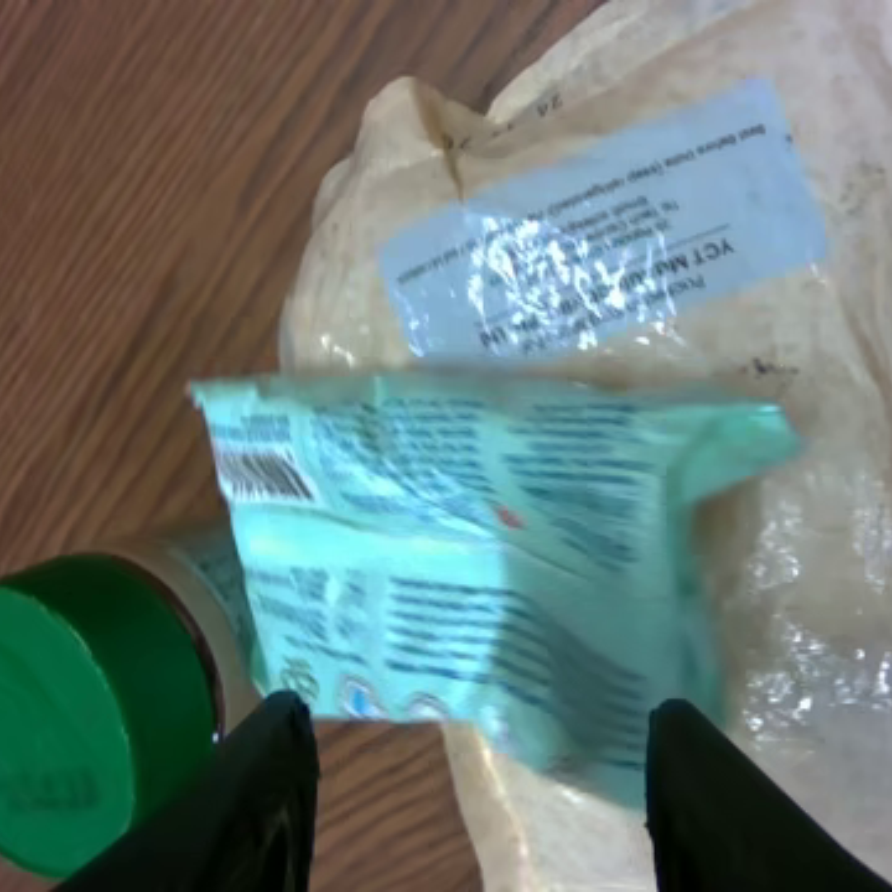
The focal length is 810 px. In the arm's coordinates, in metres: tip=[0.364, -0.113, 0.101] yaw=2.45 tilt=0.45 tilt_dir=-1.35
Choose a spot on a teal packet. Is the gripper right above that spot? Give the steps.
Teal packet: at (462, 506)
Spot straight below the gripper: (600, 604)
Offset right in the picture ≈ -0.024 m
Offset up in the picture ≈ 0.016 m
Picture right, in the arm's axes = (cos(yaw), sin(yaw)) = (cos(2.45), sin(2.45)) = (-0.770, 0.638)
Picture up, in the arm's axes = (-sin(yaw), cos(yaw)) = (-0.638, -0.770)
Move = offset right · picture right + offset up · picture up = -0.024 · (-0.770, 0.638) + 0.016 · (-0.638, -0.770) = (0.008, -0.028) m
New position = tip + move = (0.364, -0.113) + (0.008, -0.028) = (0.372, -0.141) m
Distance to move = √(0.008² + (-0.028)²) = 0.029 m
Lined up (within 0.02 m)? 0.029 ≥ 0.02, so no
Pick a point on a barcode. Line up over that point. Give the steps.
Barcode: at (256, 474)
Spot straight below the gripper: (600, 604)
Offset right in the picture ≈ -0.070 m
Offset up in the picture ≈ 0.017 m
Picture right, in the arm's axes = (cos(yaw), sin(yaw)) = (cos(2.45), sin(2.45)) = (-0.770, 0.638)
Picture up, in the arm's axes = (-sin(yaw), cos(yaw)) = (-0.638, -0.770)
Move = offset right · picture right + offset up · picture up = -0.070 · (-0.770, 0.638) + 0.017 · (-0.638, -0.770) = (0.043, -0.058) m
New position = tip + move = (0.364, -0.113) + (0.043, -0.058) = (0.407, -0.171) m
Distance to move = √(0.043² + (-0.058)²) = 0.072 m
Lined up before the move (within 0.02 m)? 0.072 ≥ 0.02, so no
